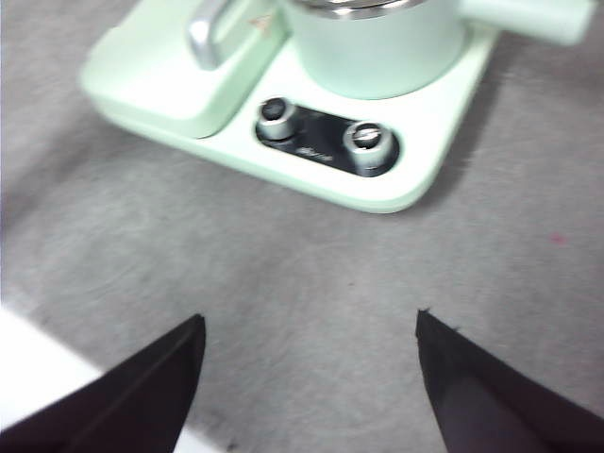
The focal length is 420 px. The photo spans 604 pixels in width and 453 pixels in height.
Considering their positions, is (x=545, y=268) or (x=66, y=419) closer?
(x=66, y=419)

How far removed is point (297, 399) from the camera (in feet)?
1.041

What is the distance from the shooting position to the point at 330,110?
36.9cm

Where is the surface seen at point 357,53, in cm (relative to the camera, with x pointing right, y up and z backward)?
(3.6, 13.1, -32.5)

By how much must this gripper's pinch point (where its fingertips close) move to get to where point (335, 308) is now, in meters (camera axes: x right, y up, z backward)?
(0.020, -0.038, -0.220)

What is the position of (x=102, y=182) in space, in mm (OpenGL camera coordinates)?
(-224, 46, -463)

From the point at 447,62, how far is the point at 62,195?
0.412 meters

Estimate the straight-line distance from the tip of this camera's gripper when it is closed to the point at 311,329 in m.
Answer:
0.223

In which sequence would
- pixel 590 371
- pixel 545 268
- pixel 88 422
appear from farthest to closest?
pixel 545 268
pixel 590 371
pixel 88 422

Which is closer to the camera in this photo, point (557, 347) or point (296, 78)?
point (557, 347)

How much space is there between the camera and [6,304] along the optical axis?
1.362 ft

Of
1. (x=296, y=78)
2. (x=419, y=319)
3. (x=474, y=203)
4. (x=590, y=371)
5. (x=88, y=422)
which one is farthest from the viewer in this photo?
(x=296, y=78)

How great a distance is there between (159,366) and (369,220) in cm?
29.6

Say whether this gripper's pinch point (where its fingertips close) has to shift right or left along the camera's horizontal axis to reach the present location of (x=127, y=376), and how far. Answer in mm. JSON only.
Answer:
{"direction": "left", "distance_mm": 38}

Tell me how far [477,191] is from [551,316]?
0.377ft

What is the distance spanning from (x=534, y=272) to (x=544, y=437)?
0.289 m

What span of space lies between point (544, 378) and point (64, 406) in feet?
0.991

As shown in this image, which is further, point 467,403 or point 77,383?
point 77,383

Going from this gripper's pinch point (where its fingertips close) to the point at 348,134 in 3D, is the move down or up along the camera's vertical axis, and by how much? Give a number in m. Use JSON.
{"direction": "up", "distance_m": 0.100}

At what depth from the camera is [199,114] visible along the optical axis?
364 millimetres

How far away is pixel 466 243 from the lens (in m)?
0.345

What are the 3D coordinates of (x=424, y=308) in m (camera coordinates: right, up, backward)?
(0.088, -0.064, -0.329)

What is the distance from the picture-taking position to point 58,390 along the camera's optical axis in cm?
36.2

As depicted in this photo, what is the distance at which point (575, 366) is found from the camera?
0.945 ft

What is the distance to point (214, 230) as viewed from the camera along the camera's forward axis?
40.3 cm

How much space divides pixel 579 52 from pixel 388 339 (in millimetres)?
332

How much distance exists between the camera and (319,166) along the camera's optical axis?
345mm
